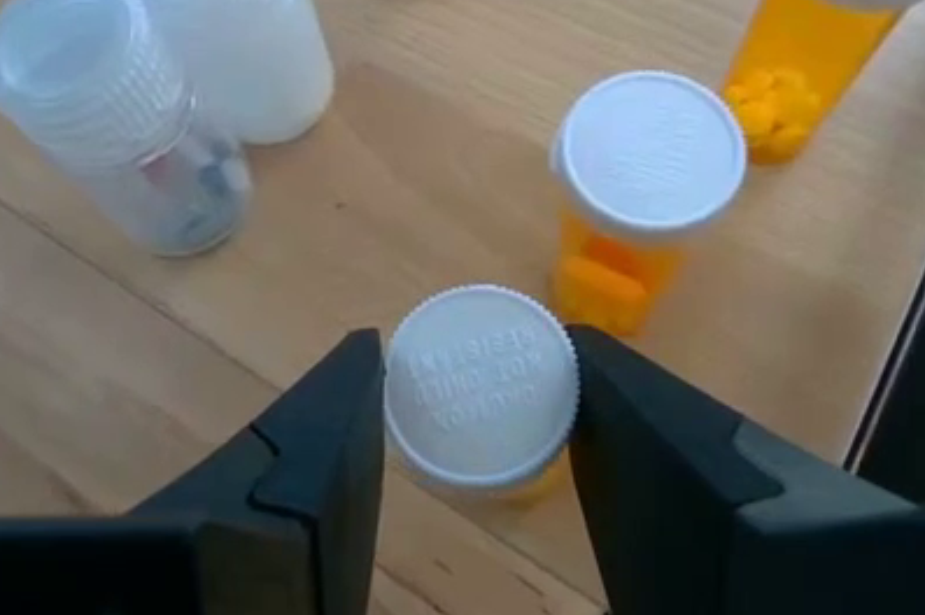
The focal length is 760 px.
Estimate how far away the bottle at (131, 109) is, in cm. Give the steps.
Physical size ≈ 2.9 cm
Edges: (53, 163), (182, 75)
Size in pixels = √((182 - 53)² + (163 - 75)²) = 156 px
Distance = focal length · physical size / size in pixels = 760 · 2.9 / 156 = 14.1 cm
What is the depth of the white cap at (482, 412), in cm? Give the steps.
Physical size ≈ 2.6 cm
Edges: (482, 285), (482, 488)
Size in pixels = 488 - 285 = 203 px
Distance = focal length · physical size / size in pixels = 760 · 2.6 / 203 = 9.7 cm
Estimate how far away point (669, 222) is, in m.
0.11
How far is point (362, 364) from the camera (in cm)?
9.2
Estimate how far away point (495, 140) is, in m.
0.18
